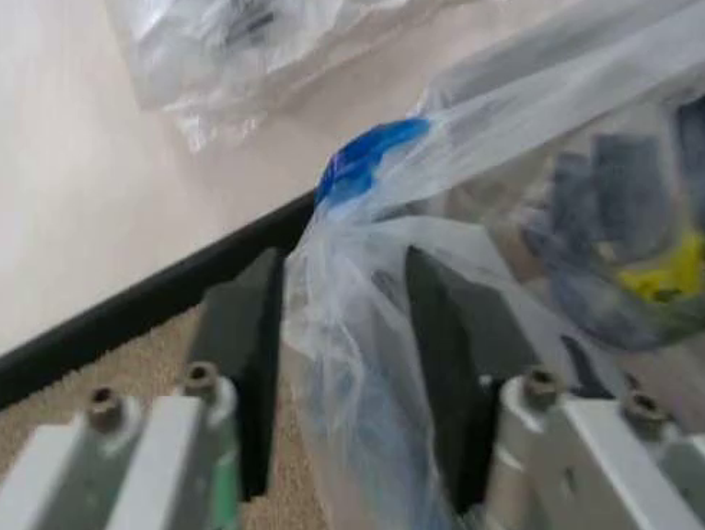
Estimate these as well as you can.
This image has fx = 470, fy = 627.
Could you estimate how far pixel x=338, y=52 is from the camera? A rough figure will do. Say it as you would aloud.
Answer:
thirty-four centimetres
I want to know how far pixel x=338, y=52 is from pixel x=64, y=151. A rough figure will do. Say it as you would aloud.
Answer:
twenty-two centimetres
Pixel x=148, y=346 and pixel x=476, y=10: distance? A rough figure will do. Say it as you would aloud.
Answer:
forty-two centimetres
Does pixel x=476, y=10 or pixel x=291, y=517 sit farther from the camera?
Answer:
pixel x=476, y=10
Using depth, how far is pixel x=124, y=216 from pixel x=383, y=9? A rough figure will do. Say it as you would aloud.
Answer:
twenty-six centimetres
depth from camera for pixel x=148, y=346
A rough figure will do. Say it as you would aloud.
Answer:
forty-seven centimetres
How far into the scene is pixel x=124, y=216, counting from the camera? A rough figure will do. Say it as you would aloud.
Answer:
forty centimetres
Camera-to-pixel x=64, y=151 range? A rough figure will do. Say it as you would aloud.
Answer:
thirty-five centimetres
